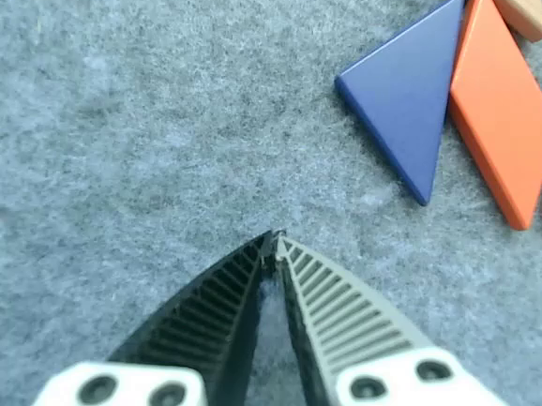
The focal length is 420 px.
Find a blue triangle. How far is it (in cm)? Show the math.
Location: (403, 111)
Endpoints: (335, 79), (447, 98)
Size in pixels = √((447 − 335)² + (98 − 79)²) = 114 px
Actual size ≈ 3.4 cm
Depth = focal length × actual size / size in pixels = 420 × 3.4 / 114 = 12.5 cm
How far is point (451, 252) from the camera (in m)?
0.133
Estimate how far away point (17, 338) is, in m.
0.126
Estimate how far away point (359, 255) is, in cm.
13.1
